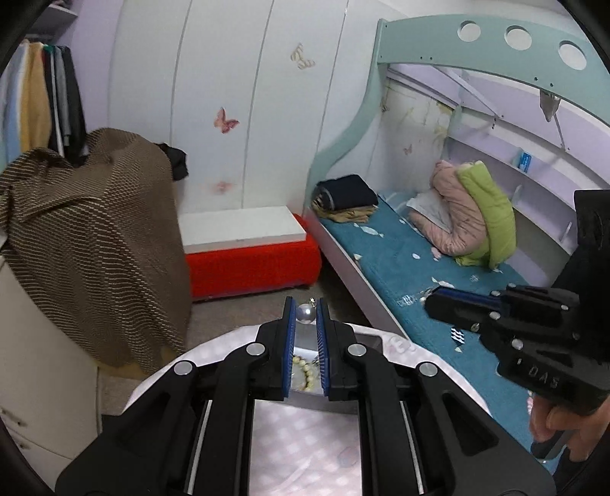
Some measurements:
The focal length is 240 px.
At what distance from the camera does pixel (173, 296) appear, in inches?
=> 28.0in
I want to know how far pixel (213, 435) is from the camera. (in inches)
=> 1.6in
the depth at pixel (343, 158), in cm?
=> 132.5cm
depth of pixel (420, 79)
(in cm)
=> 110.0cm
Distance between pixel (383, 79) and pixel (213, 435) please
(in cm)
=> 152.9cm
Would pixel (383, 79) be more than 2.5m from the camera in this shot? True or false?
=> false
